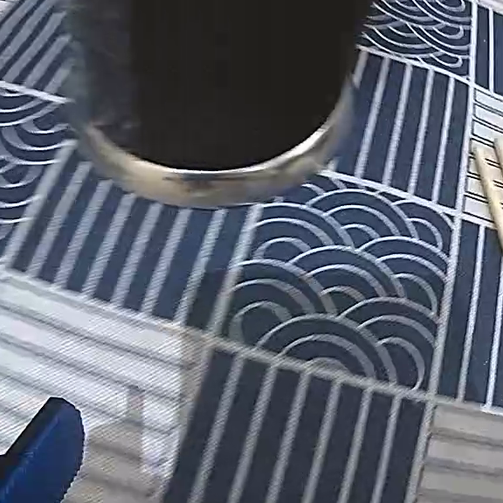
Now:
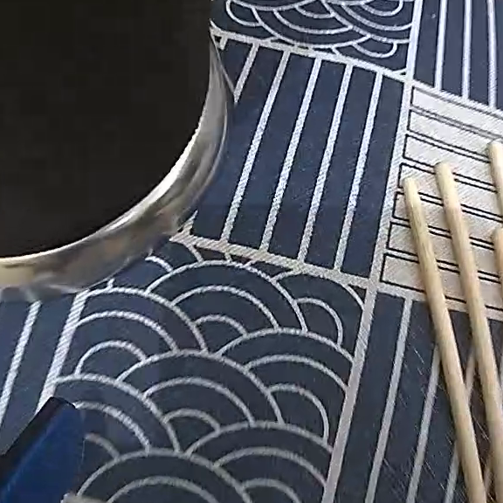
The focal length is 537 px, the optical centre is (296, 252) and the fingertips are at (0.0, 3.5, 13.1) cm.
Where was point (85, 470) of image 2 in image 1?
[262, 329]
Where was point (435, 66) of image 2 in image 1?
[488, 75]
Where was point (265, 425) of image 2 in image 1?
[392, 300]
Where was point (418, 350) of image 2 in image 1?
[491, 259]
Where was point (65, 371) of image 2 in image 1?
[248, 256]
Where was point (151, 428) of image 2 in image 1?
[312, 299]
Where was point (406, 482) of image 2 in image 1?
[490, 349]
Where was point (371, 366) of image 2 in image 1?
[461, 267]
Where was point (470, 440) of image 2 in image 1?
out of view
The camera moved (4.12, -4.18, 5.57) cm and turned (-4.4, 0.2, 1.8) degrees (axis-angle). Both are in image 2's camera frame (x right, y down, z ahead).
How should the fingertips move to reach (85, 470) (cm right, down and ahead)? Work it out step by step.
Match in image 1: (262, 329)
Lens distortion: too large to triangulate
Estimated depth ~ 11.8 cm
Right of the camera ~ -5.3 cm
Down from the camera ~ 5.4 cm
From the fingertips = (right, down, depth) - fingertips = (-5.3, 5.4, 11.8) - (0.0, 3.5, 13.1) = (-5.3, 1.9, -1.3) cm
Between the fingers? no
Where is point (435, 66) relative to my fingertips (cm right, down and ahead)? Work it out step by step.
Match in image 1: (488, 75)
Lens distortion: too large to triangulate
Estimated depth ~ 18.1 cm
Right of the camera ~ 5.0 cm
Down from the camera ~ -6.7 cm
From the fingertips = (right, down, depth) - fingertips = (5.0, -6.7, 18.1) - (0.0, 3.5, 13.1) = (5.0, -10.2, 5.0) cm
Between the fingers? no
